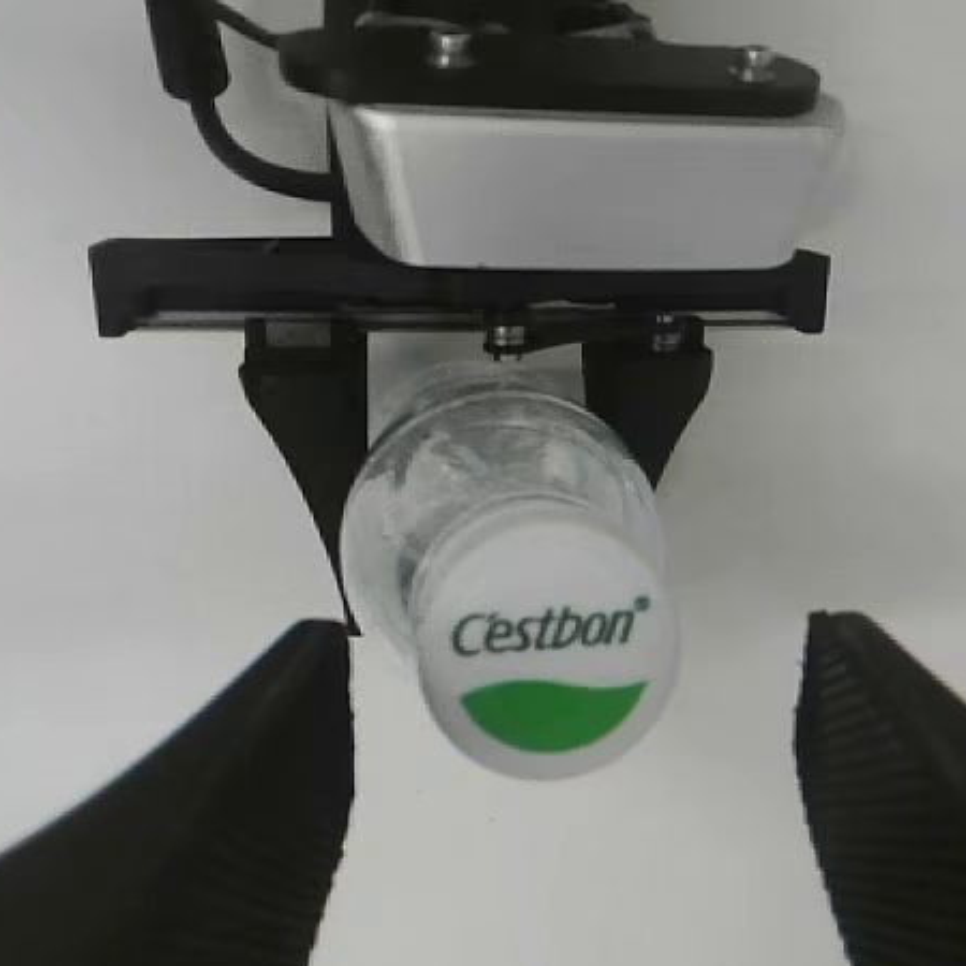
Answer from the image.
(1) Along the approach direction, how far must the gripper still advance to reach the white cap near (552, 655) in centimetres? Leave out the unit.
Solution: 1.2
